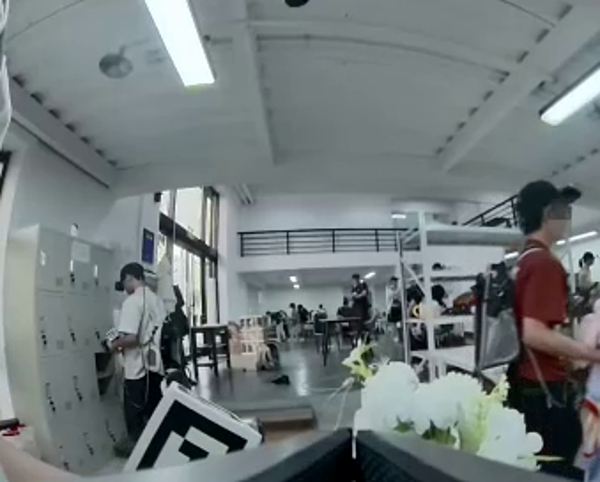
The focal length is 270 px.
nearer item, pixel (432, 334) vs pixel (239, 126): pixel (432, 334)
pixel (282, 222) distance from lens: 5.62m
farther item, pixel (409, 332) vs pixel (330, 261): pixel (330, 261)
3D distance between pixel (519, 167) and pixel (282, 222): 4.31m
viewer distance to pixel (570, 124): 1.91m
